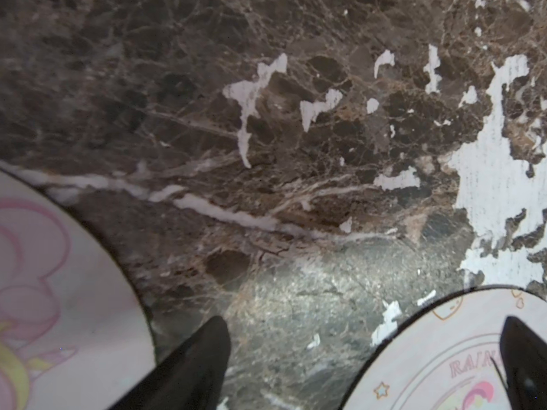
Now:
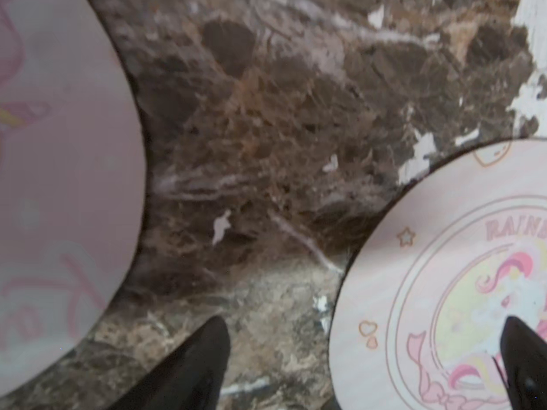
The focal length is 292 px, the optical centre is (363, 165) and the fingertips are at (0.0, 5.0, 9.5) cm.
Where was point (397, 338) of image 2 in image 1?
out of view
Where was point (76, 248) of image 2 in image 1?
out of view
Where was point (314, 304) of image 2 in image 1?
out of view
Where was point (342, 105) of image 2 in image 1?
[321, 295]
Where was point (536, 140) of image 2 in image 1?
[483, 290]
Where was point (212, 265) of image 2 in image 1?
out of view
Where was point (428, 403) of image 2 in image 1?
out of view
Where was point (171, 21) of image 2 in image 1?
[182, 260]
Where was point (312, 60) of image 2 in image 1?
[295, 266]
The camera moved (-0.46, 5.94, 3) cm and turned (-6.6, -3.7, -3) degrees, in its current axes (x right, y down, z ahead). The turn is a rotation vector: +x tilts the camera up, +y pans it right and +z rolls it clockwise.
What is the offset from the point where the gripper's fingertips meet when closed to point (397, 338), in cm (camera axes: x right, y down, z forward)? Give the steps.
Same point in image 1: out of view, so can't triangulate
Estimated depth ≈ 14.1 cm
Right of the camera ≈ 1.6 cm
Down from the camera ≈ 7.8 cm
Offset = (right, down, depth) - fingertips = (1.6, 7.8, 14.1) - (0.0, 5.0, 9.5) = (1.6, 2.8, 4.6) cm
Between the fingers? no
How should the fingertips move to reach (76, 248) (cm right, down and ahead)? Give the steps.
Same point in image 1: out of view, so can't triangulate
Estimated depth ≈ 9.7 cm
Right of the camera ≈ -9.6 cm
Down from the camera ≈ 2.6 cm
Offset = (right, down, depth) - fingertips = (-9.6, 2.6, 9.7) - (0.0, 5.0, 9.5) = (-9.6, -2.4, 0.2) cm
Between the fingers? no
